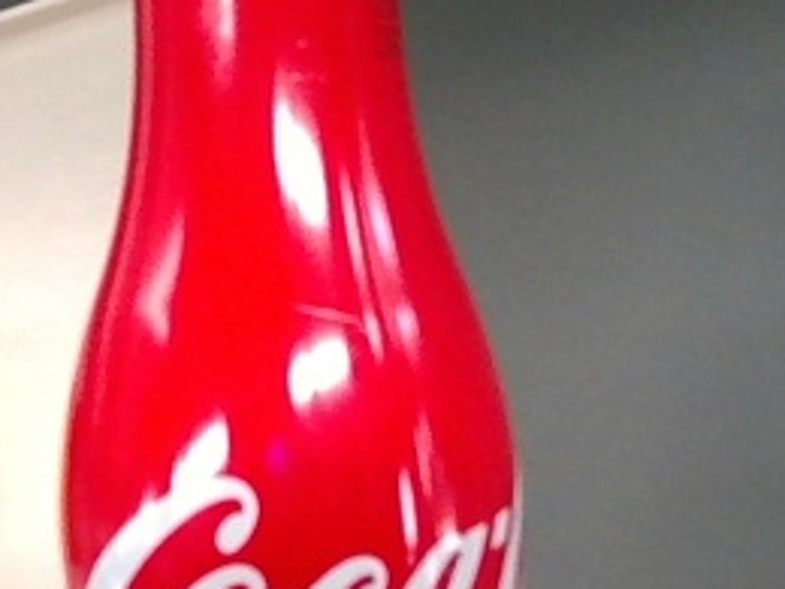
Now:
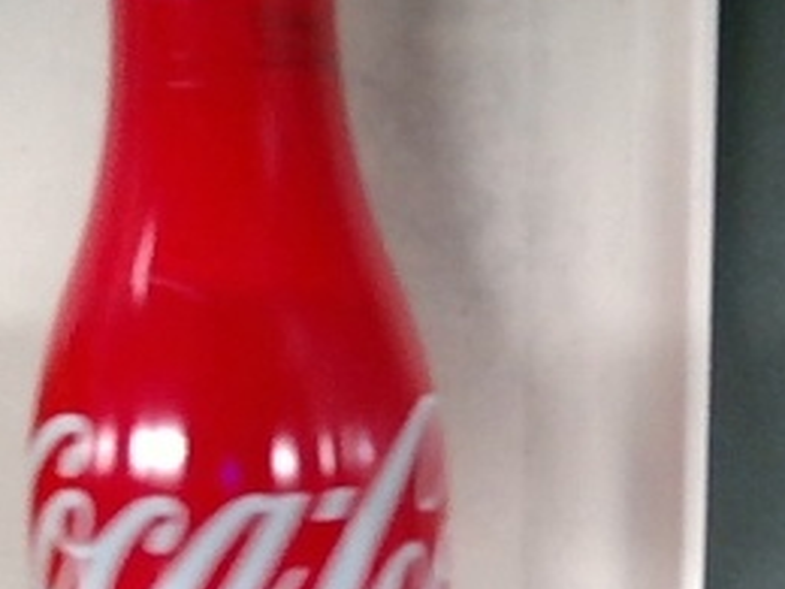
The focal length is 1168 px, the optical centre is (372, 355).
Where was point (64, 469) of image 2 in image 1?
moved
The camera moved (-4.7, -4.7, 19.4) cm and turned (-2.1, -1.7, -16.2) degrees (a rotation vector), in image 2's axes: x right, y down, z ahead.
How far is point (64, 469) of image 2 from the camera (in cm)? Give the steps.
In image 1: it moved, so can't triangulate
Depth by eye ~ 13.4 cm
